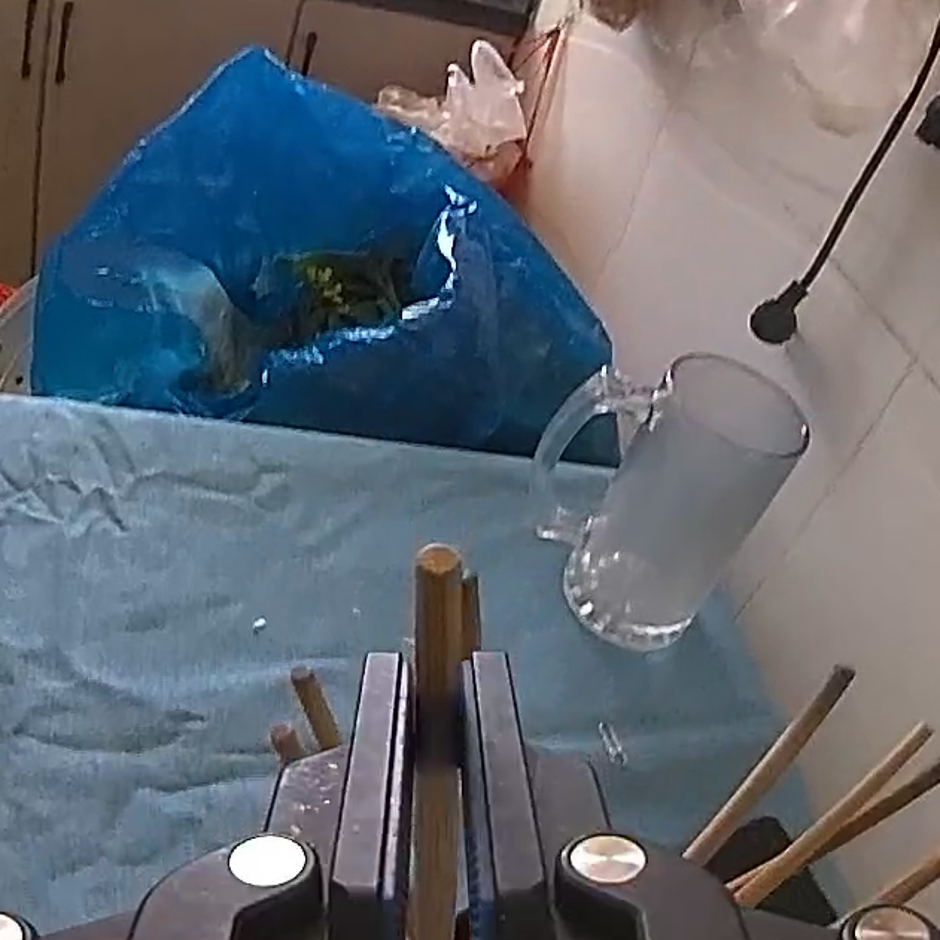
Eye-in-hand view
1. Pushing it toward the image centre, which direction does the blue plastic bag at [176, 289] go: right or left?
Right.
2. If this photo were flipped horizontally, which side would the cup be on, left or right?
Left.
